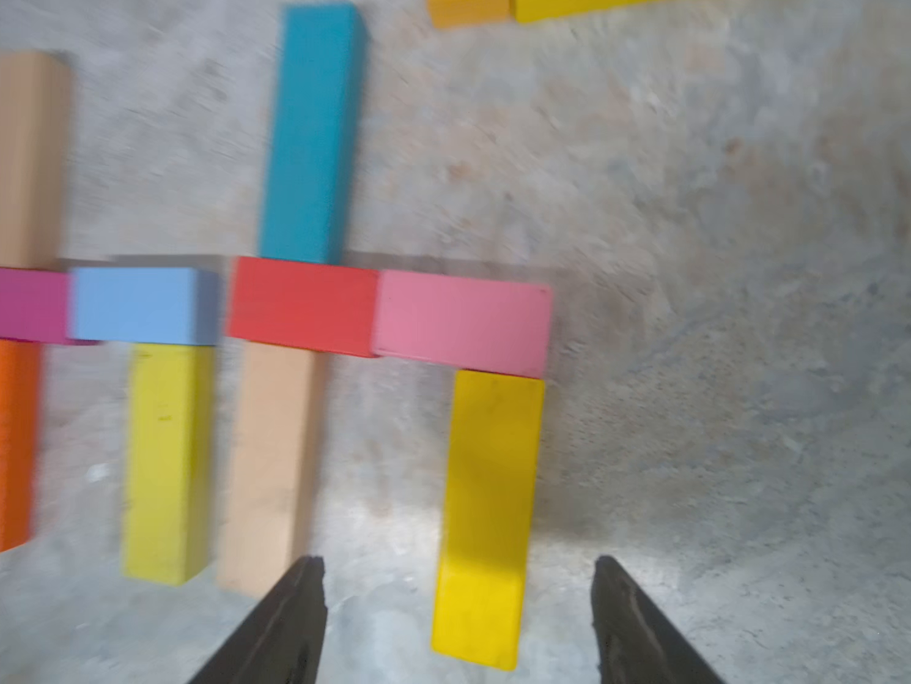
The plain wood block @ (281,384) is at a depth of 0.16 m.
For the fingertips to be even with the pink block @ (464,323), the arm must advance 0.06 m.
To aim the arm at the plain wood block @ (281,384), jog it 0.07 m to the left and 0.00 m up.
The gripper's vertical error to the pink block @ (464,323), expressed in its own frame, is 0.03 m up.
